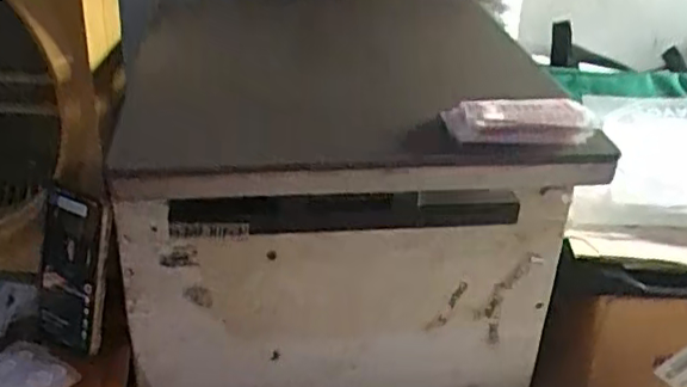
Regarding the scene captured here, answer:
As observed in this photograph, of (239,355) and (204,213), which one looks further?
(239,355)

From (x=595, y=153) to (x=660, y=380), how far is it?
47.5cm

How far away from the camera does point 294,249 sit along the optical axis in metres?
0.741

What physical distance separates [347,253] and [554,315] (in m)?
0.257

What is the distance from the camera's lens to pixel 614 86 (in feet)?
3.618

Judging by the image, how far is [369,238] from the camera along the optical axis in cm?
70.0

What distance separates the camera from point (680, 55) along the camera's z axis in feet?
4.192

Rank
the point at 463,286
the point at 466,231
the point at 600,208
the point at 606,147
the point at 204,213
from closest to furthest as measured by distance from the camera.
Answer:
the point at 606,147 < the point at 204,213 < the point at 466,231 < the point at 463,286 < the point at 600,208

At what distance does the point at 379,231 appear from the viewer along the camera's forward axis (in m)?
0.685

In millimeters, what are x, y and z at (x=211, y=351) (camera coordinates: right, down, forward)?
(-143, 171, 792)

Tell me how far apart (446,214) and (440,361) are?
246mm

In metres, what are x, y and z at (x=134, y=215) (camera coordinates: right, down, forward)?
(-0.200, 0.021, 0.699)

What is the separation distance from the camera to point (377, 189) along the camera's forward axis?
1.803 ft

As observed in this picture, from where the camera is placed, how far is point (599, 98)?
107.3 centimetres

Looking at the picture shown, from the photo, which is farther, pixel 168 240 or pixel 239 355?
pixel 239 355

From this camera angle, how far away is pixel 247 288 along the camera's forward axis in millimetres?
801

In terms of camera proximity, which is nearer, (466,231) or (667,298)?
(466,231)

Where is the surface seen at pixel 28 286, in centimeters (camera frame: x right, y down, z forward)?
(-35.1, 10.3, 81.4)

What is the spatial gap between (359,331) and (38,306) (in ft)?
1.123

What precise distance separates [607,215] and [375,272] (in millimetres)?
321

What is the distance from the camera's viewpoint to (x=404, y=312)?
0.796 m

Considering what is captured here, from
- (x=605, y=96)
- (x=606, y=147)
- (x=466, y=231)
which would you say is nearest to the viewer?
(x=606, y=147)

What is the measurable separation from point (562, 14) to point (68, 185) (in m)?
0.752
